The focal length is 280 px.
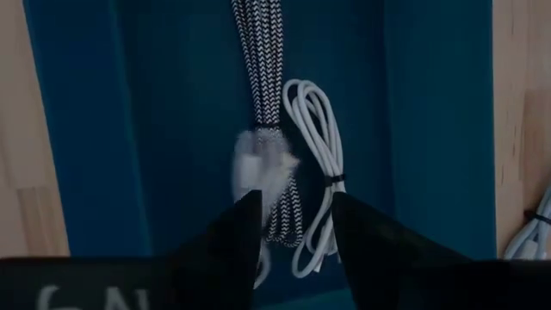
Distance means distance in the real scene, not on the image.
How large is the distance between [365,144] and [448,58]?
6.8cm

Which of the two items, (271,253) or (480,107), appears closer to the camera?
(480,107)

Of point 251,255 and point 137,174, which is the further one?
point 137,174

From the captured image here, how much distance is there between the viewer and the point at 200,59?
164mm

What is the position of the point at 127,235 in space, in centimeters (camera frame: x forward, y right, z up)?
(14.7, -7.9, -4.1)

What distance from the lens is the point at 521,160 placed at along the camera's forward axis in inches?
8.63

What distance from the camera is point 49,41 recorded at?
0.349 ft

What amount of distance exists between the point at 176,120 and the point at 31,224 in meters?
0.095

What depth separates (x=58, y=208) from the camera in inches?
6.00

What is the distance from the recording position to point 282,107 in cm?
16.4

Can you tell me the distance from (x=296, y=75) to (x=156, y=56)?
3.29 inches

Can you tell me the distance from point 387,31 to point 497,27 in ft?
0.317

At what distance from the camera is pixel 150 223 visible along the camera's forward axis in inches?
6.39

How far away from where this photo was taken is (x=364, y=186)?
0.623 feet

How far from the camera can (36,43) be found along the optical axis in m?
0.101

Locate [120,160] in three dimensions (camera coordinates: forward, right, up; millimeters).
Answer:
(147, -84, -1)

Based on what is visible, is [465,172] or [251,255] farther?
[465,172]

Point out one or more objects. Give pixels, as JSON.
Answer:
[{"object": "black-and-white braided cable", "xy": [257, 70]}, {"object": "white coiled cable", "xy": [316, 137]}]
